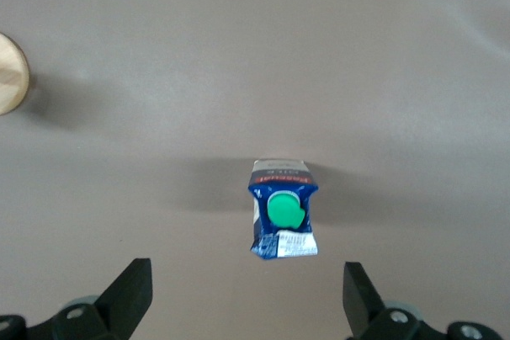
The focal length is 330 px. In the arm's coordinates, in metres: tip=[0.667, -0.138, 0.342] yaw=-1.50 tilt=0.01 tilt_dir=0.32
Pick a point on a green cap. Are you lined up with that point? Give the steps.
Green cap: at (285, 213)
Spot straight below the gripper: (258, 207)
Gap right in the picture ≈ 0.026 m
Gap up in the picture ≈ -0.004 m
Picture right, in the arm's axes = (cos(yaw), sin(yaw)) = (cos(-1.50), sin(-1.50)) = (0.071, -0.997)
Picture up, in the arm's axes = (-sin(yaw), cos(yaw)) = (0.997, 0.071)
Move = gap right * picture right + gap up * picture up = 0.026 * (0.071, -0.997) + (-0.004) * (0.997, 0.071) = (-0.002, -0.026) m
Goal = tip + move = (0.667, -0.138) + (-0.002, -0.026) = (0.665, -0.164) m
Distance to move = sqrt((-0.002)^2 + (-0.026)^2) = 0.026 m
Lined up (within 0.02 m)? 0.026 >= 0.02, so no
